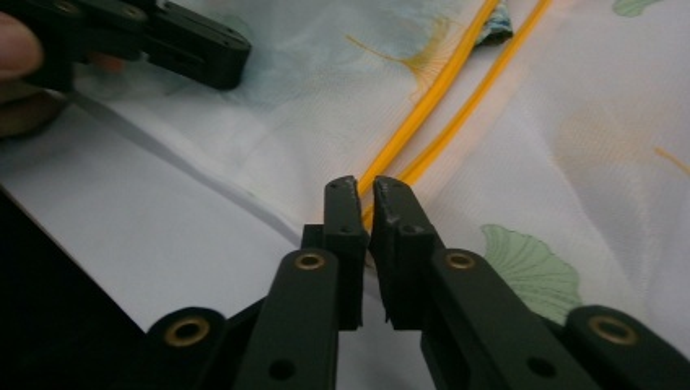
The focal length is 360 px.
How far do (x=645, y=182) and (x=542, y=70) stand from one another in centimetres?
6.3

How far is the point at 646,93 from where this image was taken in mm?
141

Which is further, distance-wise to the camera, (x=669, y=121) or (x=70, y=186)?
(x=70, y=186)

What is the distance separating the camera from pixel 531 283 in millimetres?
112

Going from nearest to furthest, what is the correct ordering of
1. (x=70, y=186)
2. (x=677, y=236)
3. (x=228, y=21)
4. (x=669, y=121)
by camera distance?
1. (x=677, y=236)
2. (x=669, y=121)
3. (x=70, y=186)
4. (x=228, y=21)

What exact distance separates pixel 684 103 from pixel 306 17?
17.4 cm

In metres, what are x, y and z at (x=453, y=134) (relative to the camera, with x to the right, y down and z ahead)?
(0.045, -0.025, 0.146)

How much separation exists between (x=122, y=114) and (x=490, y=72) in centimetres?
18.2

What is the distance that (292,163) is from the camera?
0.150 m

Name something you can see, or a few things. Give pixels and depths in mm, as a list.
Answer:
- orange zipper (430, 99): 154 mm

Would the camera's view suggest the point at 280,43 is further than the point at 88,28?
Yes

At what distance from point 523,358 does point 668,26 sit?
0.190 metres

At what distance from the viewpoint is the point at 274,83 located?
0.173m

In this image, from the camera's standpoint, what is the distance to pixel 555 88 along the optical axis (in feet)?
0.492

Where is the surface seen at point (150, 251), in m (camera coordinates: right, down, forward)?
(-0.077, 0.022, 0.139)

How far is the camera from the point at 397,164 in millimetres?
141

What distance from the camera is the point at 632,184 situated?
0.405 feet

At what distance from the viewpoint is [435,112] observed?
153 mm
